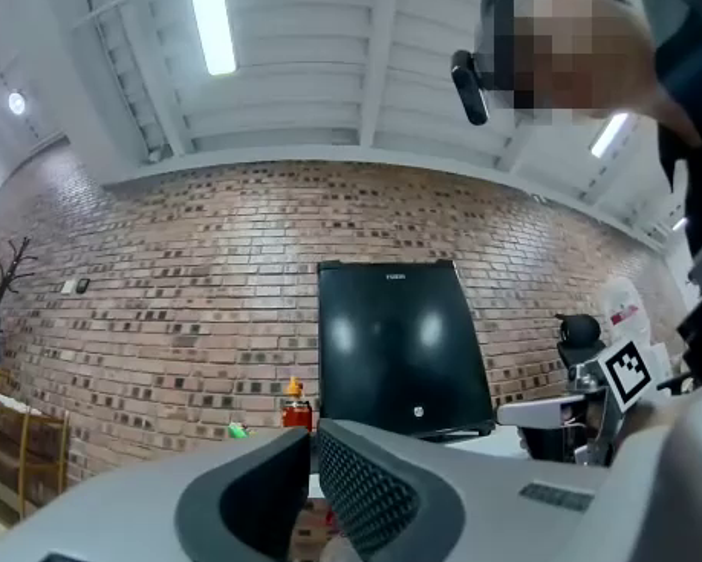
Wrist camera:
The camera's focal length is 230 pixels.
What is the depth value of the spot at pixel (381, 193)?
1507 mm.
What's farther from the viewpoint: the spot at pixel (476, 320) or the spot at pixel (150, 121)?
The spot at pixel (150, 121).
How far from the camera would you say the spot at pixel (427, 258) is?
1263 mm.
how far away is the spot at pixel (269, 380) from the camera in this shot
788 mm.
How much distance separates the camera from the spot at pixel (110, 238)?
1003 mm.
distance camera the spot at pixel (276, 317)
931 mm.
Please compute the straight-line distance between the spot at pixel (476, 320) and the spot at pixel (269, 380).
1010 mm.
Please compute the straight-line distance between the spot at pixel (276, 317) and the spot at pixel (427, 258).
852 mm.
